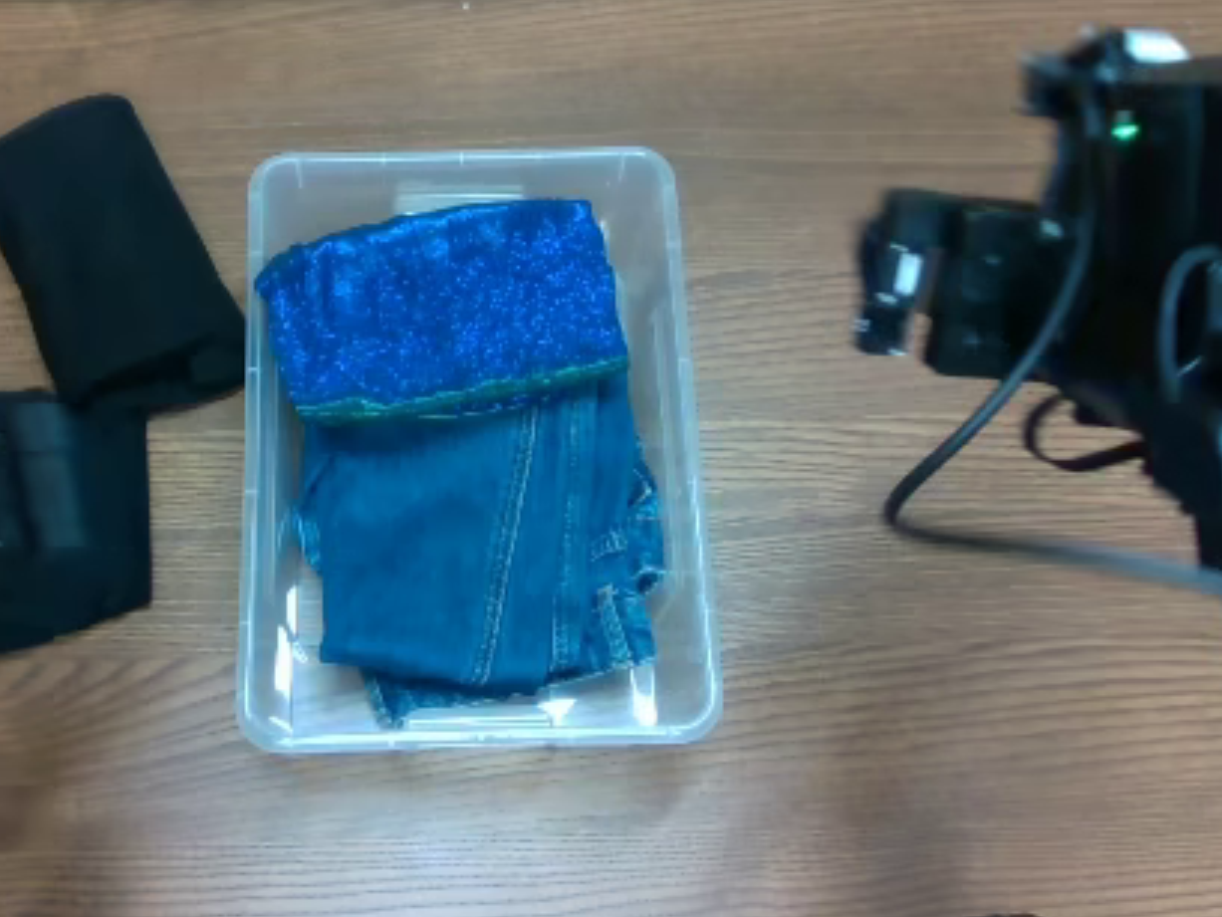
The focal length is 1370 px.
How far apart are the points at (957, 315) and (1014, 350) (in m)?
0.025
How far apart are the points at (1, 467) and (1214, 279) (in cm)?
44.7
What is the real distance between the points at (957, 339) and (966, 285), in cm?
2.2
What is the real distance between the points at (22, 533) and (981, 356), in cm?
40.0
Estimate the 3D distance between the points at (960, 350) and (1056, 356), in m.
0.048
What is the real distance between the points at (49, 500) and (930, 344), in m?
0.374
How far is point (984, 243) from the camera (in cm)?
52.3
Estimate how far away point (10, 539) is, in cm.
58.0
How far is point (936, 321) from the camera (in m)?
0.535
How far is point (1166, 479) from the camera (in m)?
0.400
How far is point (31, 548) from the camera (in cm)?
58.4
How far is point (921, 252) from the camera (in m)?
0.543
